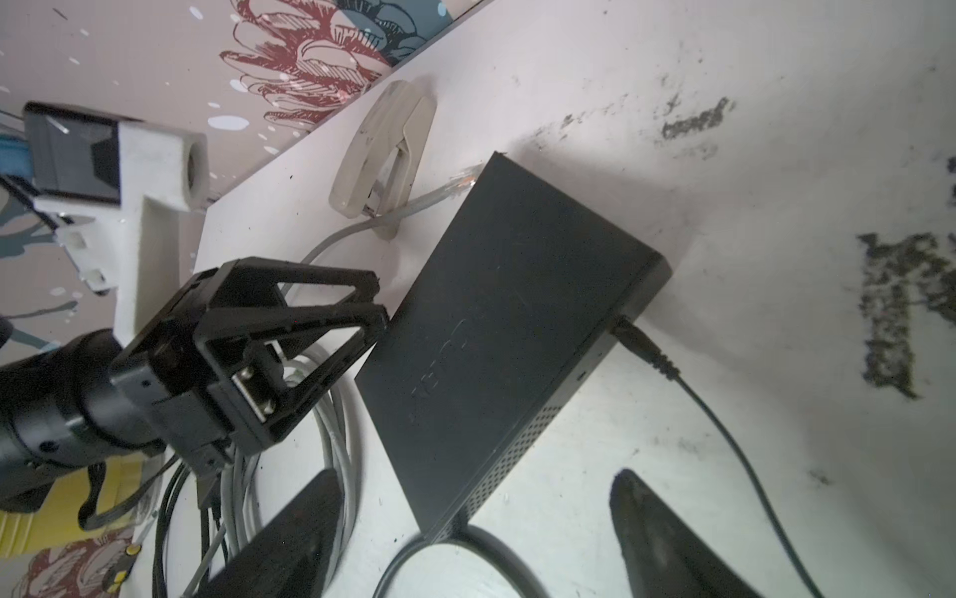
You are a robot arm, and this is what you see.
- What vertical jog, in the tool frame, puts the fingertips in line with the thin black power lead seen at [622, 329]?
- up by 17mm
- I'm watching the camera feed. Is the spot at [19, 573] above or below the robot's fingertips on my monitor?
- below
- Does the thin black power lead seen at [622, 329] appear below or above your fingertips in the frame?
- above
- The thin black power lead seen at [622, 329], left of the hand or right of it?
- right
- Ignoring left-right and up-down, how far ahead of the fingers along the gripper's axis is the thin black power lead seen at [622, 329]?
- 48mm
